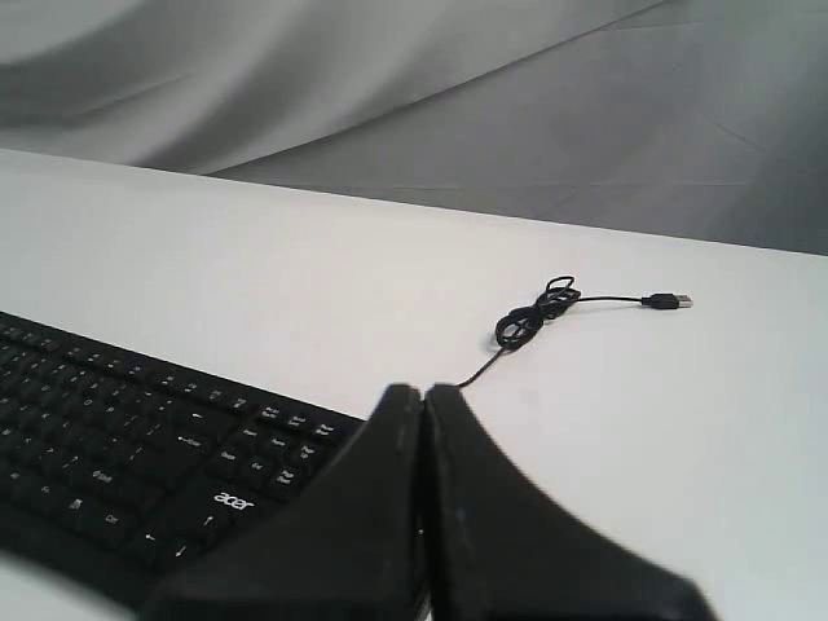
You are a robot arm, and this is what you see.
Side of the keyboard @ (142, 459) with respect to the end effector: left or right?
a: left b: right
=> a
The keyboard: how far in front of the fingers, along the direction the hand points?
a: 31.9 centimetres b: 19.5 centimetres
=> b
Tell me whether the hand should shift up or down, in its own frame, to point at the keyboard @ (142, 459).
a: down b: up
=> a
